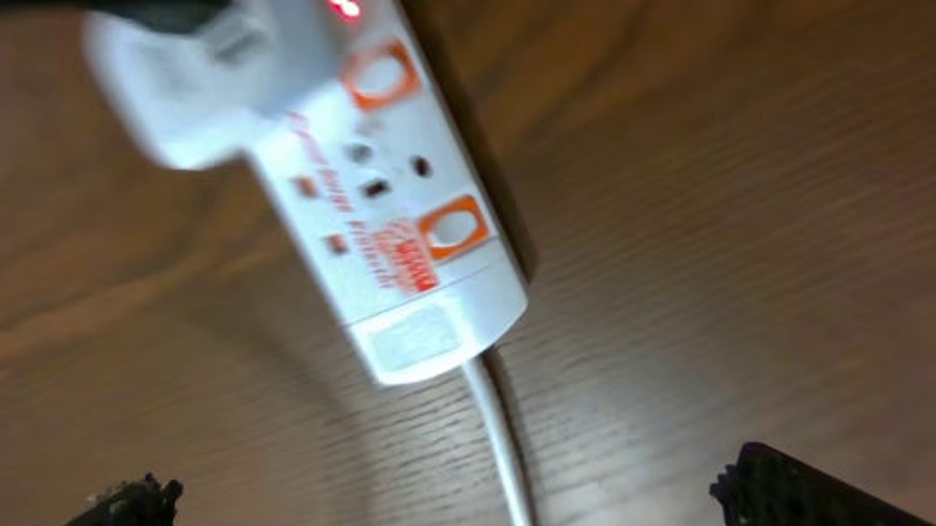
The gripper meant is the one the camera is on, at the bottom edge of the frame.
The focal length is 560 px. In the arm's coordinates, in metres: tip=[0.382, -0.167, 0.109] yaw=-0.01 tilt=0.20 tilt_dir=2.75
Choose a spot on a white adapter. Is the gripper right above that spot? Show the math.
White adapter: at (299, 88)
Where the gripper would land: (487, 298)
Error right in the image ≈ -0.051 m
Error up in the image ≈ 0.068 m
Image right, in the arm's axes = (cos(yaw), sin(yaw)) = (cos(-0.01), sin(-0.01)) = (1.000, -0.010)
Image up, in the arm's axes = (-sin(yaw), cos(yaw)) = (0.010, 1.000)
Move = error right · image right + error up · image up = -0.051 · (1.000, -0.010) + 0.068 · (0.010, 1.000) = (-0.050, 0.069) m
Target = tip + move = (0.382, -0.167) + (-0.050, 0.069) = (0.332, -0.098) m
Length of the move = √((-0.050)² + 0.069²) = 0.085 m
Lined up (within 0.02 m)? 0.085 ≥ 0.02, so no
